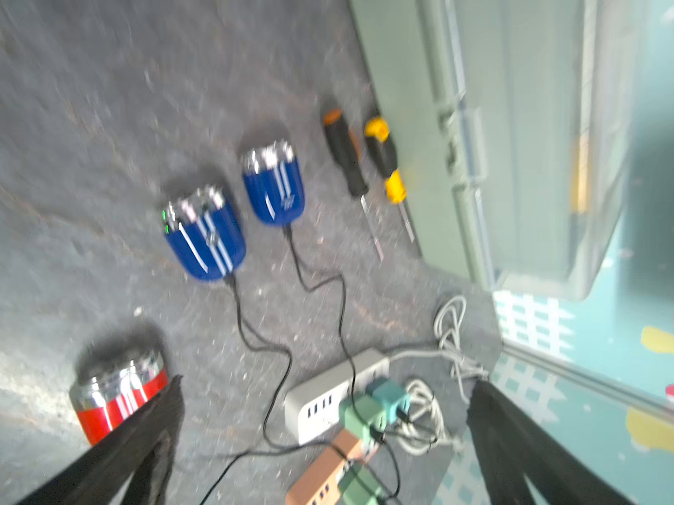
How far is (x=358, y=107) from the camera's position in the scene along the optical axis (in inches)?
13.35

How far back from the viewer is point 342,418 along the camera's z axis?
0.36 metres

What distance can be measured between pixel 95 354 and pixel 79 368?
0.01 m

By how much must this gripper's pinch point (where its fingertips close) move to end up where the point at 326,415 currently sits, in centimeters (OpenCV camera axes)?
(-1.0, 13.7, 25.2)

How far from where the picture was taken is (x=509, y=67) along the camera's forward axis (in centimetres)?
23.6

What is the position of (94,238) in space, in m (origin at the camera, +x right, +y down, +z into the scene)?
(-0.176, -0.009, 0.196)

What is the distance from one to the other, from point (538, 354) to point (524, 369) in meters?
0.06

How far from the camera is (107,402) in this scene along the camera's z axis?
193mm

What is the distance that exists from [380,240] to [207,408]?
28.1cm

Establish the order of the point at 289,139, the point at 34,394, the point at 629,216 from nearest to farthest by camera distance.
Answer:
the point at 34,394 → the point at 289,139 → the point at 629,216

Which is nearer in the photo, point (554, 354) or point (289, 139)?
point (289, 139)

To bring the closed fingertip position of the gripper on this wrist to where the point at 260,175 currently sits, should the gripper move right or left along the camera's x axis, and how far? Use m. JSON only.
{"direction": "left", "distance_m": 0.062}

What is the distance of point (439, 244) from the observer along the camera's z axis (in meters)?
0.42

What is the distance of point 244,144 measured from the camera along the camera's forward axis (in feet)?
0.84

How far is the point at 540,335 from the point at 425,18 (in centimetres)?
84.2

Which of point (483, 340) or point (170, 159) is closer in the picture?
point (170, 159)

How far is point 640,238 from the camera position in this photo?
0.49 metres

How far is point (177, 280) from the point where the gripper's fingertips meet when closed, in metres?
0.20

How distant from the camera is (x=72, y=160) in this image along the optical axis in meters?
0.18

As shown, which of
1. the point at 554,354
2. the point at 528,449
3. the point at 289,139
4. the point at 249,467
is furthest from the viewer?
the point at 554,354

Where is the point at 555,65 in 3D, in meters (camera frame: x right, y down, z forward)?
(0.167, -0.134, 0.219)

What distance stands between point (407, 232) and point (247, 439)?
0.34 m

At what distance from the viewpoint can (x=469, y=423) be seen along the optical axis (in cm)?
9.9

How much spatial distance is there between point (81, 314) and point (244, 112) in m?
0.20

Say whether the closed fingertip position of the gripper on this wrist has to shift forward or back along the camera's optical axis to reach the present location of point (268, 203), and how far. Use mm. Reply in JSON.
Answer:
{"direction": "forward", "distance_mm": 153}

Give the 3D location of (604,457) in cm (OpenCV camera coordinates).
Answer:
(60.6, 43.8, 68.1)

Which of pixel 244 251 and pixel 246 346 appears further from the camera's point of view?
pixel 246 346
